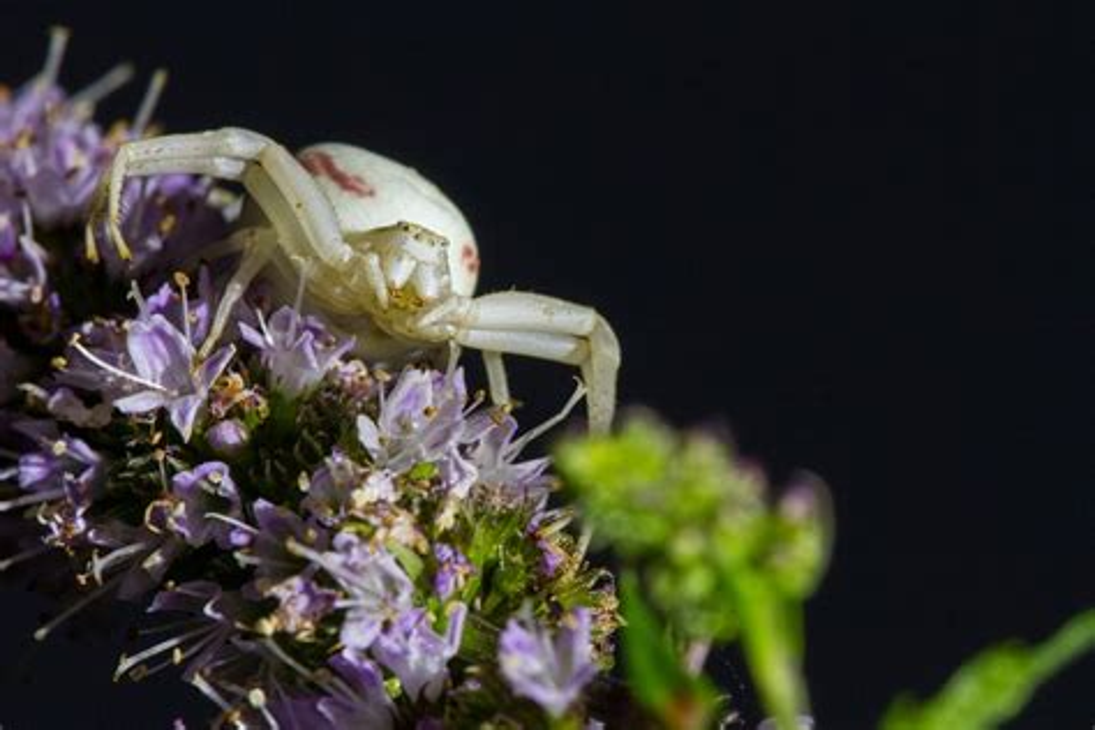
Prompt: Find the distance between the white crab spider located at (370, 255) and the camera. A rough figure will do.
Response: About 0.10 metres.

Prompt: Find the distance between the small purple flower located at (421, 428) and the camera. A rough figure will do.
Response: About 0.10 metres.

